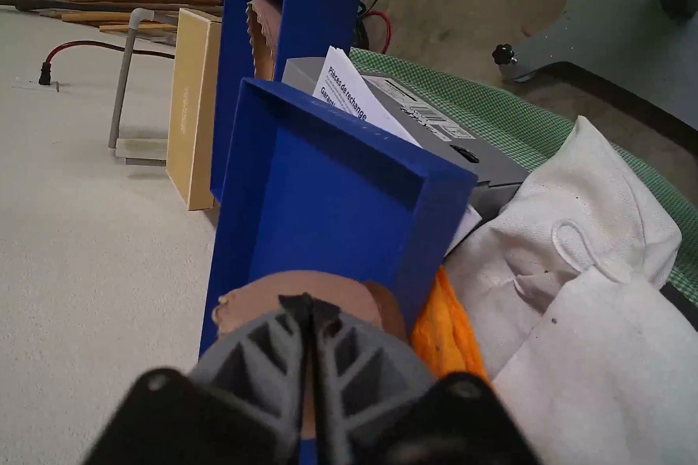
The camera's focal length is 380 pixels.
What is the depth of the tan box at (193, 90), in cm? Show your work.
Physical span ≈ 28.8 cm
Edges: (189, 209), (196, 11)
Span in the image = √((196 - 189)² + (209 - 11)²) = 198 px
Distance = focal length · physical span / span in the image = 380 · 28.8 / 198 = 55.3 cm
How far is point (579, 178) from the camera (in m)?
0.208
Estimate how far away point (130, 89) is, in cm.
109.8
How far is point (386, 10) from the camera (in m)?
1.542
